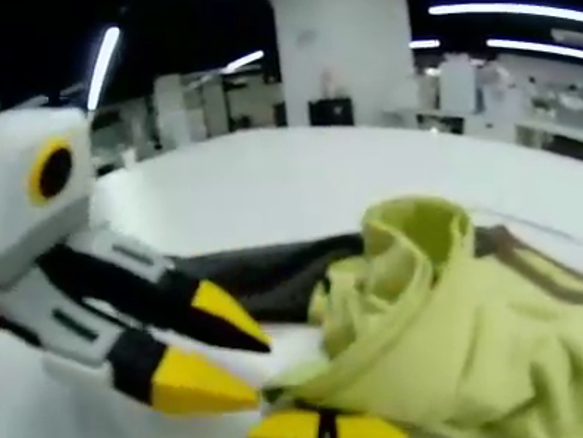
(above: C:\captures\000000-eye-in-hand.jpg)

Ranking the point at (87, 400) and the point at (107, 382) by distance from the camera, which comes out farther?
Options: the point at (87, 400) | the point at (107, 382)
the point at (87, 400)
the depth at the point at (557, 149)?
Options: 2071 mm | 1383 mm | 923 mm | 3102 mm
2071 mm
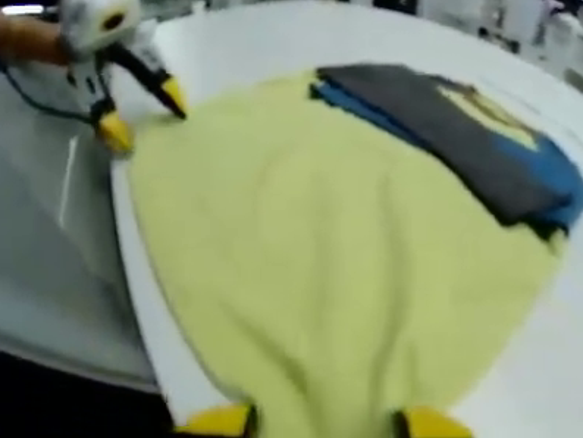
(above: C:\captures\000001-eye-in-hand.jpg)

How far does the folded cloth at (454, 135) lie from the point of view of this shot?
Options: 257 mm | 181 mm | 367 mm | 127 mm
257 mm
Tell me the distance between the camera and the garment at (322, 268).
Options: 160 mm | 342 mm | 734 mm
160 mm
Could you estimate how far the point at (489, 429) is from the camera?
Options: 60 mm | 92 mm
92 mm
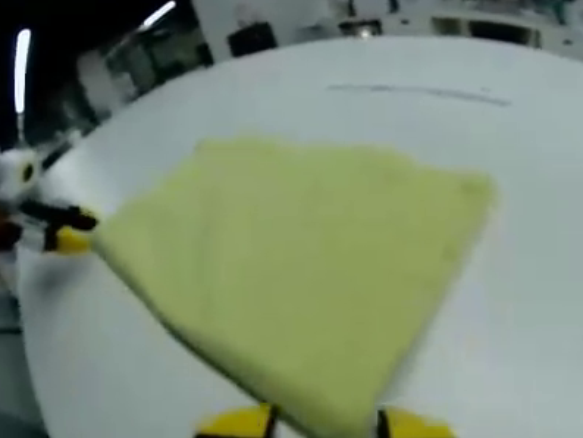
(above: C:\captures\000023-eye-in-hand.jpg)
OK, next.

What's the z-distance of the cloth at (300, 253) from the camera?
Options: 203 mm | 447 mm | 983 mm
203 mm
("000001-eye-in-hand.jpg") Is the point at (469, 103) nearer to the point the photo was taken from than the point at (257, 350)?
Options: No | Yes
No
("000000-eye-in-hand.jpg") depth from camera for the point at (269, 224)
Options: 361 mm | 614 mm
361 mm
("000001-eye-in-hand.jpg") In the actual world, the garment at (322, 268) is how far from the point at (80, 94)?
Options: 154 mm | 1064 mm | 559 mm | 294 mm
294 mm
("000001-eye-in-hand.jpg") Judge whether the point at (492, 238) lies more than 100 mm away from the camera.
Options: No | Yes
Yes
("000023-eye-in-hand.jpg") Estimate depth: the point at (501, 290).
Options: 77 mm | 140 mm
140 mm
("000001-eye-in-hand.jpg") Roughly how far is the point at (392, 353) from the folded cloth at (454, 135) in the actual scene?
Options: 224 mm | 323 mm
224 mm
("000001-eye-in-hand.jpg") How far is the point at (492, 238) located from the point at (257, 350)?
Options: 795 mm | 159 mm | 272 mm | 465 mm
159 mm
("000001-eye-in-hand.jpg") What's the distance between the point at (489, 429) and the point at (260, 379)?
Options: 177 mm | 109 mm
109 mm
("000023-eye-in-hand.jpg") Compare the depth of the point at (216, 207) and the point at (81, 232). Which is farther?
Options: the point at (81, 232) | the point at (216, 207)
the point at (81, 232)
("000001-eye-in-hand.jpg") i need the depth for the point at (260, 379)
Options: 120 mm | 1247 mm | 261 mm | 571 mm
120 mm
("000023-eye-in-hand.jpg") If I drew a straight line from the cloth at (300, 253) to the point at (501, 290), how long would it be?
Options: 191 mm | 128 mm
128 mm
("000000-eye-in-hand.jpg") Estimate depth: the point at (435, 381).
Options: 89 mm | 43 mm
89 mm
